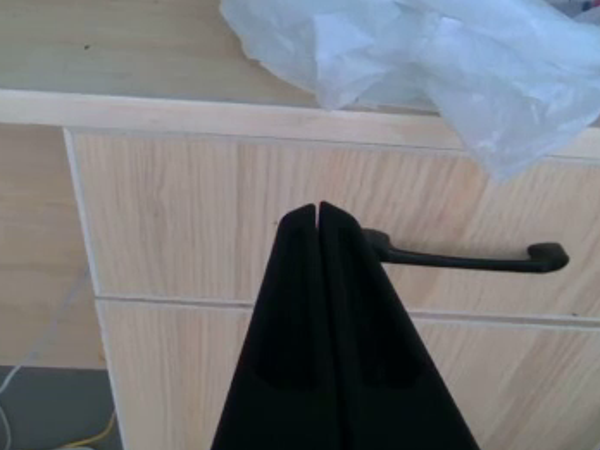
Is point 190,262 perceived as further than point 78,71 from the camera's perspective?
Yes

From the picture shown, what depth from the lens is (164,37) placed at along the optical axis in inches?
12.45

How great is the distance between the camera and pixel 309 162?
0.939 feet

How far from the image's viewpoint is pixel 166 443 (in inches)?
18.14

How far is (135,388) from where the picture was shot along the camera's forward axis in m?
0.407

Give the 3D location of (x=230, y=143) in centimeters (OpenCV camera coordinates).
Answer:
(-3.4, -4.0, 27.8)

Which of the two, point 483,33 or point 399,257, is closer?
point 483,33

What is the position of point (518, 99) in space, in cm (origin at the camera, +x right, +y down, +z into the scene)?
(7.5, -4.2, 19.2)

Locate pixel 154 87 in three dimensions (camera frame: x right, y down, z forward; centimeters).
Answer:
(-7.0, -6.7, 27.2)

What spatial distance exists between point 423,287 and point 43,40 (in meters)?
0.261

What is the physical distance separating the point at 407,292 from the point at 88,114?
0.212 metres

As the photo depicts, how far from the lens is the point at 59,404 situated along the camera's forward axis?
42.97 inches

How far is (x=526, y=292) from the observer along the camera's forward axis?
35.6cm

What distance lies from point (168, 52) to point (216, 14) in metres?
0.059

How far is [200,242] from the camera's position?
31.6 cm

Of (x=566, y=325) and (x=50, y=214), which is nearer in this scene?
(x=566, y=325)

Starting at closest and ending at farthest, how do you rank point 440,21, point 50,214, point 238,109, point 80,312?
point 440,21 < point 238,109 < point 50,214 < point 80,312

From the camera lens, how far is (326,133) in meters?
0.276

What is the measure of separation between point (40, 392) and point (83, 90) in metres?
1.029

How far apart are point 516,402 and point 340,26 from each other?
368mm

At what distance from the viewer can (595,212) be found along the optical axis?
31.5 centimetres

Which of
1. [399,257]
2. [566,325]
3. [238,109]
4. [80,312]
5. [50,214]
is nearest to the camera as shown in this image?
[238,109]

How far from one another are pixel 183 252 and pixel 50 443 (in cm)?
91.5
